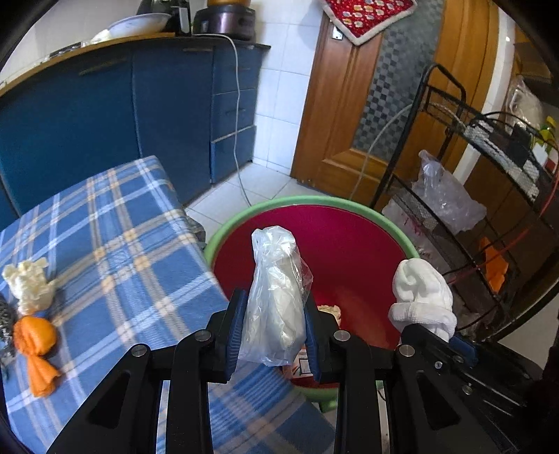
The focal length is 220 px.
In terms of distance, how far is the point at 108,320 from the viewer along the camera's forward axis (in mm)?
120

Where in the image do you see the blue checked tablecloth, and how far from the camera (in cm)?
[122, 244], 16.7 cm

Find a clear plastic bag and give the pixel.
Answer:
(276, 297)

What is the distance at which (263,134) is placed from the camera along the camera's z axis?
1212 mm

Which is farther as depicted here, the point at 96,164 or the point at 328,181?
the point at 328,181

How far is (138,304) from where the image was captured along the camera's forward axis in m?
0.135

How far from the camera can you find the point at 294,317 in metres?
0.098

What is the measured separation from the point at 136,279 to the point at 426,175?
46.4 centimetres

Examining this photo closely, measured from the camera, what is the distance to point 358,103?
0.818 m

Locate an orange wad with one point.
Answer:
(35, 339)

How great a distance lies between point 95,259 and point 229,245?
148 mm

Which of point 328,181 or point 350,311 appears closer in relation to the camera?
point 350,311

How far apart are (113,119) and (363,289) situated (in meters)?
0.766

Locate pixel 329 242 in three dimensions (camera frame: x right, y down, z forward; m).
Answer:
(0.084, 0.006, 0.321)

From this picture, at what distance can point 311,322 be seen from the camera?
0.091 metres

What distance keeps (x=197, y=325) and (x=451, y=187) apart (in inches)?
21.07

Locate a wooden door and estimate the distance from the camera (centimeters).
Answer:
[349, 122], 90.1 centimeters

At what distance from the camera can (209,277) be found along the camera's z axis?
0.530 ft

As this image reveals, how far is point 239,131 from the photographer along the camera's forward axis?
1080 mm

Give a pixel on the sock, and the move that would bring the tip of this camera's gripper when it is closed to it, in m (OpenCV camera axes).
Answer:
[423,297], offset (0.099, 0.004, -0.016)

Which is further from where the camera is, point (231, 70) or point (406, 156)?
point (406, 156)

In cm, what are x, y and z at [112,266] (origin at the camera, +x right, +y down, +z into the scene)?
(-14.3, 2.5, 15.0)
